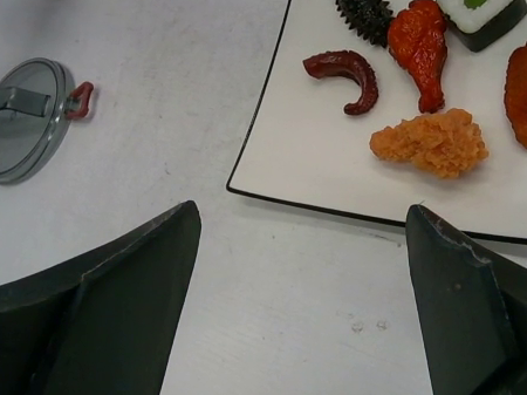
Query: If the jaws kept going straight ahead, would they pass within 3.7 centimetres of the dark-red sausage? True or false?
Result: False.
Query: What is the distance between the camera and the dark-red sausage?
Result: The camera is 31.6 centimetres from the dark-red sausage.
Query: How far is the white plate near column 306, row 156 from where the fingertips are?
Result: The fingertips are 17.1 centimetres from the white plate.
